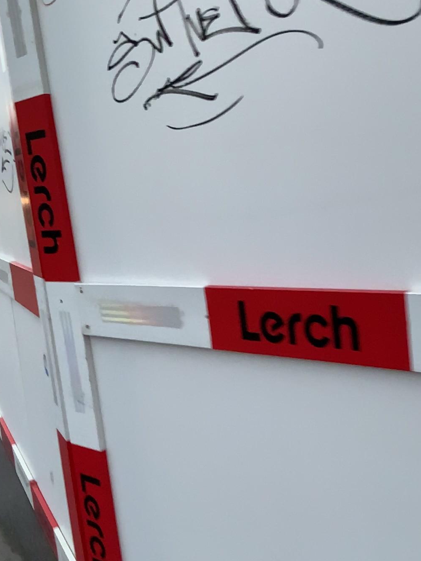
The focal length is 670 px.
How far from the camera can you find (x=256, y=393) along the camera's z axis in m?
1.50

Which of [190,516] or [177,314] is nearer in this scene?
[177,314]

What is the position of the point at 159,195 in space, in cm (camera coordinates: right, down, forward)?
(-12, -20, 159)

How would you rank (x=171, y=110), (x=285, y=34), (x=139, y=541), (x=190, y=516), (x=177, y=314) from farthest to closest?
(x=139, y=541)
(x=190, y=516)
(x=177, y=314)
(x=171, y=110)
(x=285, y=34)

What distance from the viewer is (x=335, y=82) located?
1.20 metres

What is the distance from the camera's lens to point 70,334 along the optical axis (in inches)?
76.0

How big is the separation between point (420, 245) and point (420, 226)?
34 mm

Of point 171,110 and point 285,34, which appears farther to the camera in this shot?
point 171,110

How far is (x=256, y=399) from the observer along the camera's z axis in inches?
59.2

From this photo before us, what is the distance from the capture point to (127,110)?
160cm

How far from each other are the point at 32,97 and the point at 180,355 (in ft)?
2.78

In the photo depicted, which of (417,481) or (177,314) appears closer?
(417,481)

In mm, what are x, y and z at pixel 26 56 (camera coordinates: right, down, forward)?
(-500, -609, 1837)

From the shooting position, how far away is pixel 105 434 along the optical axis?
6.34ft

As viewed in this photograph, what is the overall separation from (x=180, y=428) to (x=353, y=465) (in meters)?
0.51

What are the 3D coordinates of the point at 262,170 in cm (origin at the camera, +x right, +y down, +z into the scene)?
(11, -23, 136)

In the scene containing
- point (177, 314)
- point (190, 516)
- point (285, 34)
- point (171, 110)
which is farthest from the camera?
point (190, 516)

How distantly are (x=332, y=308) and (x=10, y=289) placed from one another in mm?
1606

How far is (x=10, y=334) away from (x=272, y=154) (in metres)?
1.90

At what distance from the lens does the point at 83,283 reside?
6.02 feet

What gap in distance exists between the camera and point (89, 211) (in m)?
1.78

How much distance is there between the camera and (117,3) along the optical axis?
1.55m

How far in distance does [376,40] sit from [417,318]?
484mm
